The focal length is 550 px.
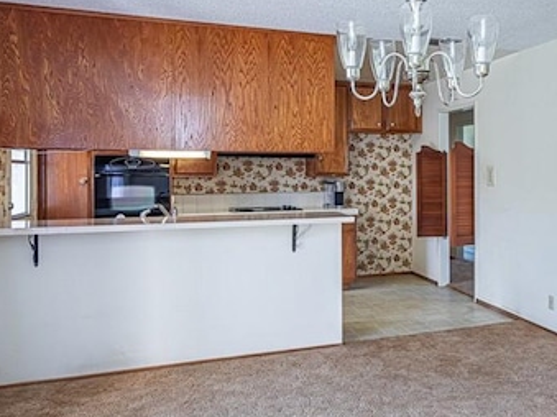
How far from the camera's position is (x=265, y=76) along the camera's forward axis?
404 cm

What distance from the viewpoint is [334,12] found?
3.47m

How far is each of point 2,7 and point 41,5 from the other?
0.23 metres

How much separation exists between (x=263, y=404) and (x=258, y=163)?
3.67 meters

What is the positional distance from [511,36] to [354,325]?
270 cm

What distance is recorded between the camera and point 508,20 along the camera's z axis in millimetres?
3471

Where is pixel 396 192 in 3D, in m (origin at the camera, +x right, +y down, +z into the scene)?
(1.52, -0.20, 6.86)

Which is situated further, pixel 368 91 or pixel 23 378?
pixel 368 91

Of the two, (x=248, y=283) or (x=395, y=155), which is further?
(x=395, y=155)

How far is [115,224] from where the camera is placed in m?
3.87

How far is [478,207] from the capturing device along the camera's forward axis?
5229 millimetres

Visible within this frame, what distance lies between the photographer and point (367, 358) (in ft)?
12.6

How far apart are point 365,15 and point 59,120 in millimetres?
2123

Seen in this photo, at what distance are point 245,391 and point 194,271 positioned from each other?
95 centimetres

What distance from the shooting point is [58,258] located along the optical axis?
382 cm

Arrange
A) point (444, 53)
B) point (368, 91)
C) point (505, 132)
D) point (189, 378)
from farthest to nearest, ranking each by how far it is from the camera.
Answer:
point (368, 91) > point (505, 132) > point (189, 378) > point (444, 53)

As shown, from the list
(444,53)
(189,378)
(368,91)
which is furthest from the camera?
(368,91)

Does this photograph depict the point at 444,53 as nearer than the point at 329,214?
Yes

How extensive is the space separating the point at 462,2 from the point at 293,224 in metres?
1.89

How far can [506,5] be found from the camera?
3.16m

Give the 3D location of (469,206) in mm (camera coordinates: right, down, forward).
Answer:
(2158, -21, 5936)

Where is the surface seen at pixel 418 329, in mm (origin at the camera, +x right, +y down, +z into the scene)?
(1170, 1006, 4498)

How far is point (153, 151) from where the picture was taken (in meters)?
4.04
